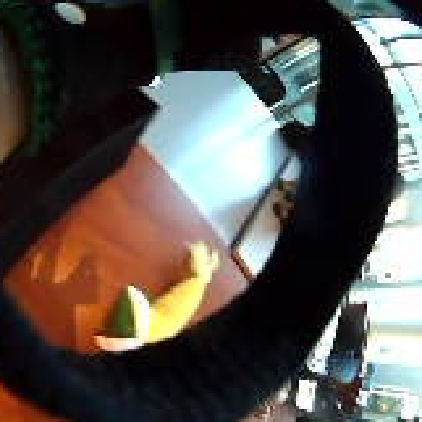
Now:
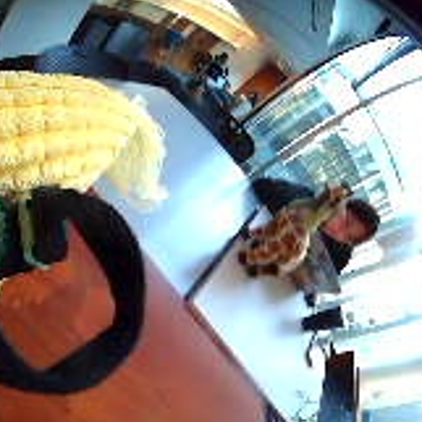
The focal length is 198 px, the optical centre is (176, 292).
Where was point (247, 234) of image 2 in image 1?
[281, 186]
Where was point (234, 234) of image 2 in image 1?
[268, 184]
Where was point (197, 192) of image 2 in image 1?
[234, 141]
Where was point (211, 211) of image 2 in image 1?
[247, 160]
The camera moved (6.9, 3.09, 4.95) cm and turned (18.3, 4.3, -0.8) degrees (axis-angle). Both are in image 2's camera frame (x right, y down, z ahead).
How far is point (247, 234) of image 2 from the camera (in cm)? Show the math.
Match in image 1: (281, 186)
Lens distortion: too large to triangulate
Depth by eye ≈ 57.2 cm
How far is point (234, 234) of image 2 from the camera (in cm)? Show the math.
Match in image 1: (268, 184)
Lens distortion: too large to triangulate
Depth by eye ≈ 58.6 cm
